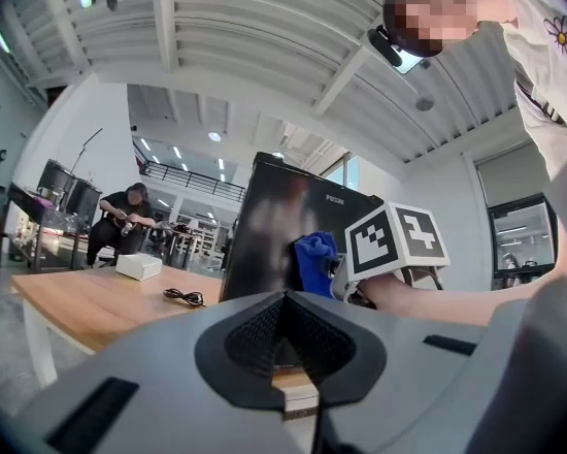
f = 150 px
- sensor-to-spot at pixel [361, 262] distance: 154 mm
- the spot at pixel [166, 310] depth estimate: 418 mm
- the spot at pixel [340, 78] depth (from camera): 1079 mm
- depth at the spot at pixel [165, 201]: 5255 mm
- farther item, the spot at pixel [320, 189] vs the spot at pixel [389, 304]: the spot at pixel [320, 189]
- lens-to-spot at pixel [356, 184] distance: 4082 mm
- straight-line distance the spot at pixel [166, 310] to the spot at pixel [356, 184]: 4659 mm
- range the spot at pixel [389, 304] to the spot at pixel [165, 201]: 7088 mm
